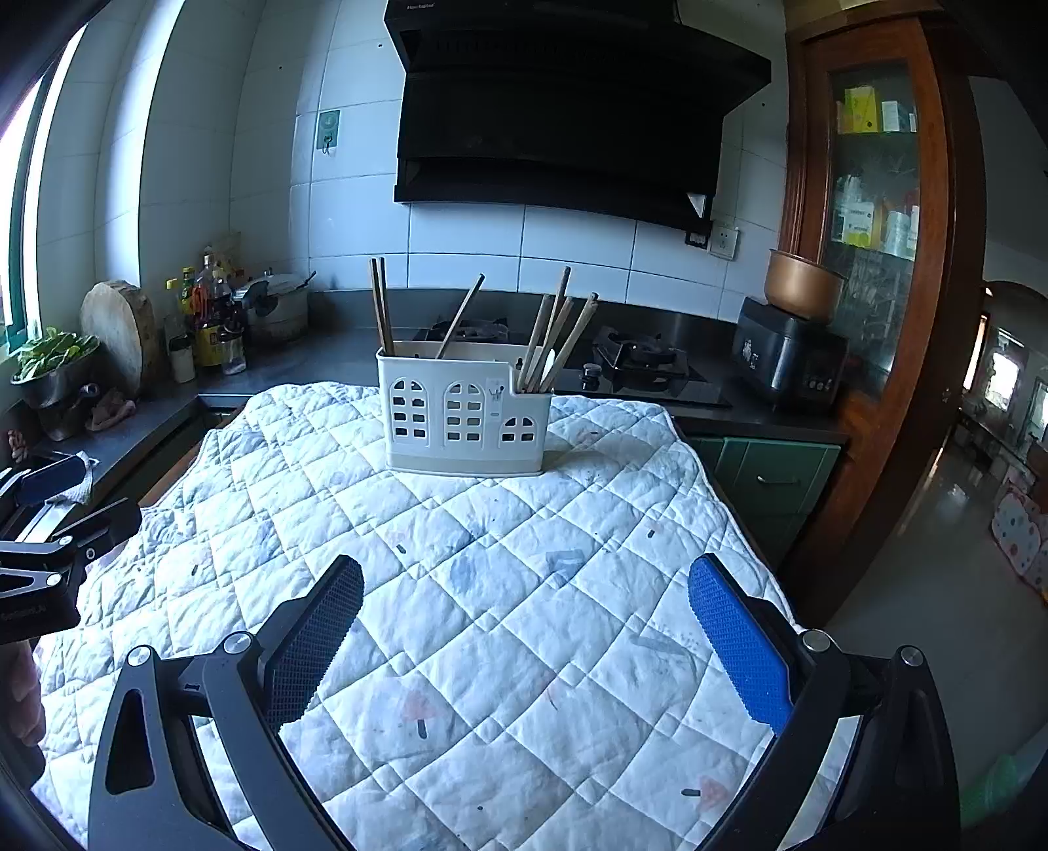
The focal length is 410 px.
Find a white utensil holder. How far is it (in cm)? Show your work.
Position in the image: (452, 415)
Edges: (383, 407), (549, 411)
Span in pixels = sqrt((549 - 383)^2 + (411 - 407)^2) = 166 px
Real span ≈ 18.7 cm
Distance from the camera = focal length * real span / span in pixels = 410 * 18.7 / 166 = 46.2 cm
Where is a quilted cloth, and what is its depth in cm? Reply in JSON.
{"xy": [525, 683], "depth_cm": 25.5}
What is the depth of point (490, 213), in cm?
100.7
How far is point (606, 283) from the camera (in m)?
1.121
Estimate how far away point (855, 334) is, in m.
0.828
